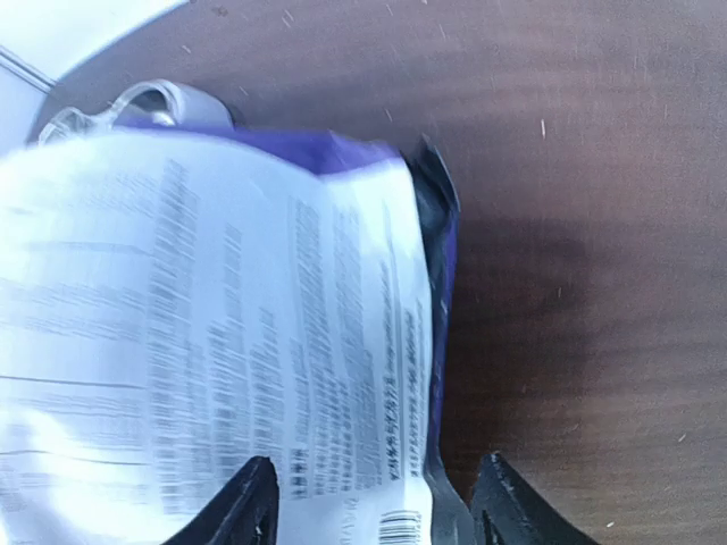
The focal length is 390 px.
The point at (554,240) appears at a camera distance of 20.2 centimetres.
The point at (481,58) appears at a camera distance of 24.4 centimetres.
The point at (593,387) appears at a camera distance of 17.7 centimetres.
